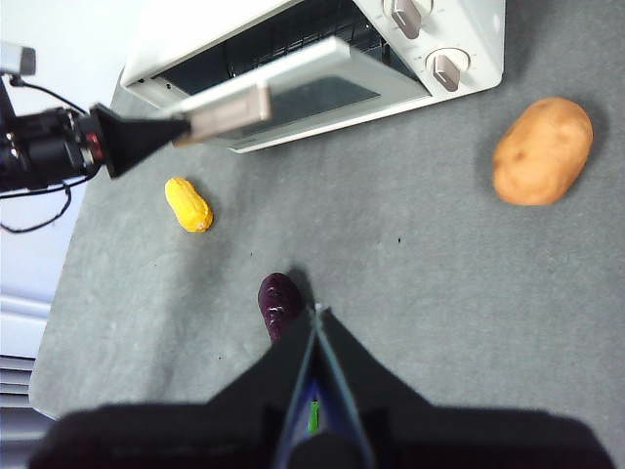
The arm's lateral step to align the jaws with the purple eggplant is 4.3 centimeters to the left.
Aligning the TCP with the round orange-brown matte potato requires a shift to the right.
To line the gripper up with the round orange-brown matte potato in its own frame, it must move 1.0 centimeters up.
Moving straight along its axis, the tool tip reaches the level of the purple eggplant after 29.7 centimeters.
